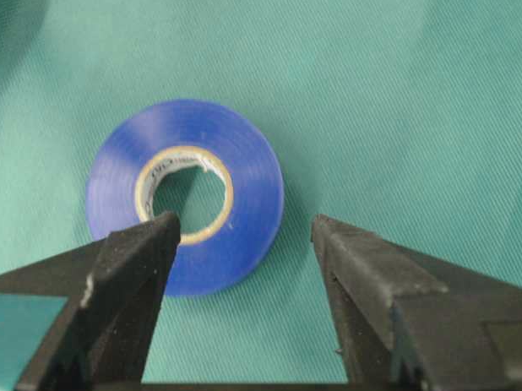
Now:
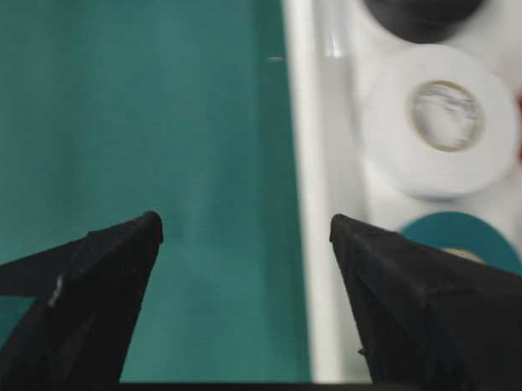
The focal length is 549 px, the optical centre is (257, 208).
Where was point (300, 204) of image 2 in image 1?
out of view
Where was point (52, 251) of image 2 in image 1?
on the gripper
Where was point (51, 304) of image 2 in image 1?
on the gripper
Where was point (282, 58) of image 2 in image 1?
out of view
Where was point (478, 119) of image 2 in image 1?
out of view
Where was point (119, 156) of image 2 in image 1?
out of view
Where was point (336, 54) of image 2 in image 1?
out of view
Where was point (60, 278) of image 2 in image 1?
on the gripper
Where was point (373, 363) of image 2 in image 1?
on the gripper
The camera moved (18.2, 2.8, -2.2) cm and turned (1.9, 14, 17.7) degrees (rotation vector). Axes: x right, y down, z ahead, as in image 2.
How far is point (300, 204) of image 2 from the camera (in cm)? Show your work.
Same point in image 1: out of view, so can't triangulate
Depth ≈ 26.5 cm
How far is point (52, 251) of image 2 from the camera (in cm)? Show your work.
Same point in image 1: it moves with the camera, so can't triangulate
Depth ≈ 11.3 cm
